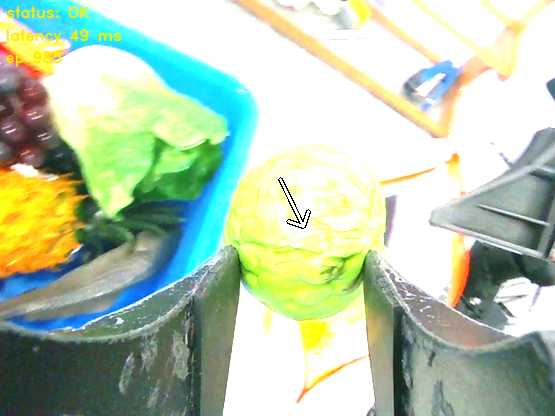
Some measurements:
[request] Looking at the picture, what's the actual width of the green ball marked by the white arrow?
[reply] 6.2 centimetres
